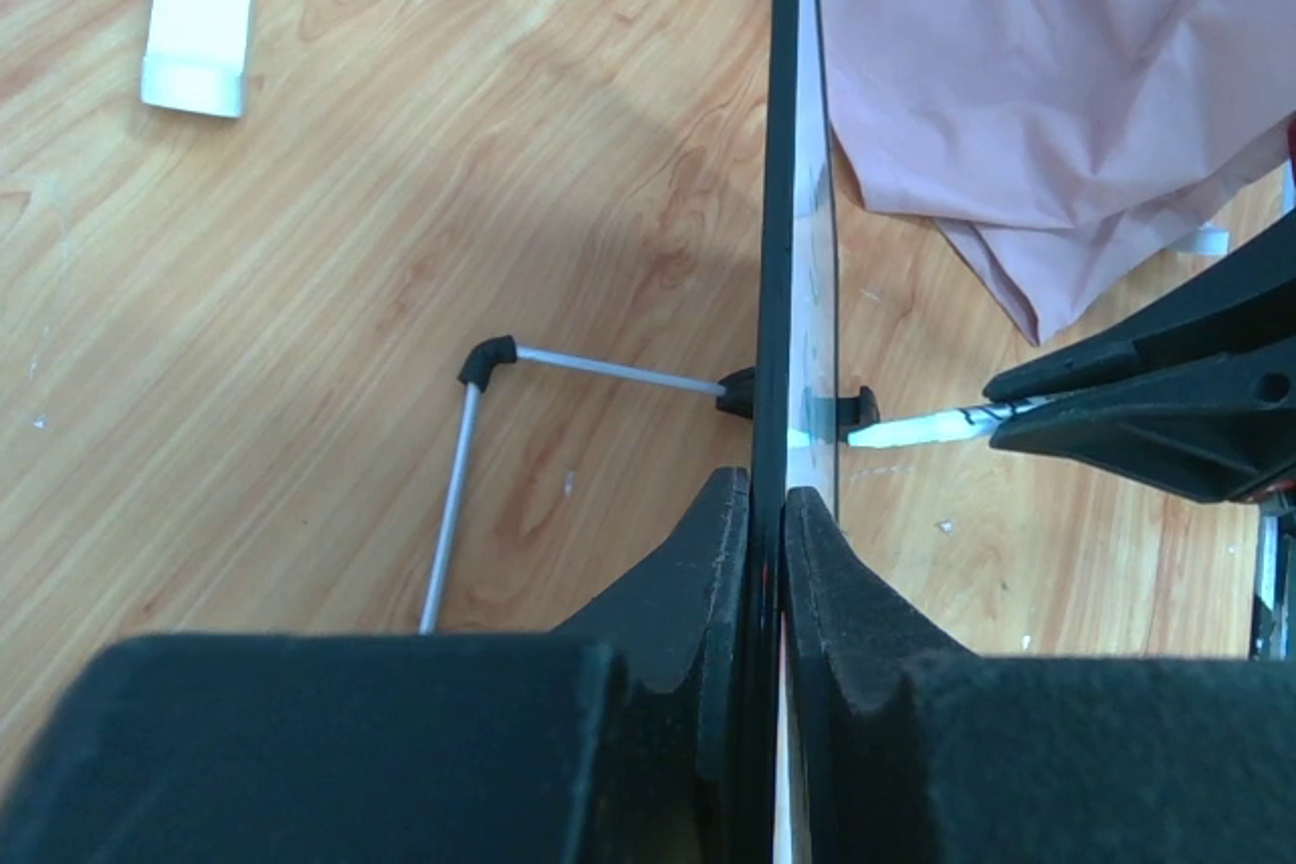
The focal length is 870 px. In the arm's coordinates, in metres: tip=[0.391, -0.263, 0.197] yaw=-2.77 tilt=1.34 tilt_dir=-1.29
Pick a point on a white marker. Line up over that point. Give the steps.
White marker: at (969, 420)
Where the gripper would land: (557, 650)
Error right in the picture ≈ 0.100 m
Error up in the picture ≈ 0.063 m
Picture right, in the arm's axes = (cos(yaw), sin(yaw)) = (cos(-2.77), sin(-2.77)) = (-0.932, -0.363)
Picture up, in the arm's axes = (-sin(yaw), cos(yaw)) = (0.363, -0.932)
Move = error right × picture right + error up × picture up = 0.100 × (-0.932, -0.363) + 0.063 × (0.363, -0.932) = (-0.070, -0.095) m
Target = tip + move = (0.391, -0.263) + (-0.070, -0.095) = (0.321, -0.358) m
Distance to move = √((-0.070)² + (-0.095)²) = 0.118 m
Lined up to begin with (within 0.02 m)? 0.118 ≥ 0.02, so no
